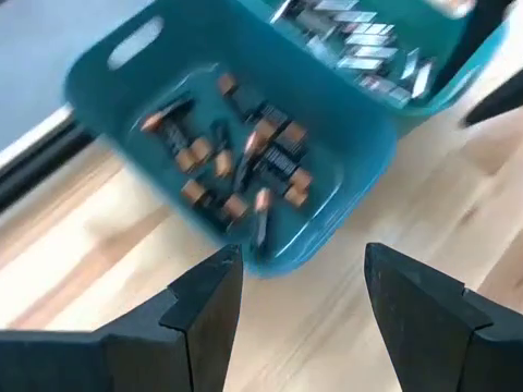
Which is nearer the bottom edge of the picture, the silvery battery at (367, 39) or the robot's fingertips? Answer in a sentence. The robot's fingertips are nearer the bottom of the picture than the silvery battery at (367, 39).
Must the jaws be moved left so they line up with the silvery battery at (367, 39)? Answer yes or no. No.
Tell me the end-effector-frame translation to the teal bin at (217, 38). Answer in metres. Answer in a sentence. Measured from the fingertips in the gripper's own frame, the teal bin at (217, 38) lies 0.061 m to the left, 0.081 m up and 0.229 m forward.
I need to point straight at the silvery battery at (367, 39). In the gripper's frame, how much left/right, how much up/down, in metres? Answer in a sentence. In the tool frame, pointing the fingers straight at the silvery battery at (367, 39) calls for a shift of 0.077 m to the right and 0.085 m up.
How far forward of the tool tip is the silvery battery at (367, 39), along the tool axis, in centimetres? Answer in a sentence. Counting only the direction the gripper points, the silvery battery at (367, 39) is ahead of the jaw tips by 27.8 cm.
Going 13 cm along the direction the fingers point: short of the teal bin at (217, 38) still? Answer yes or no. Yes.
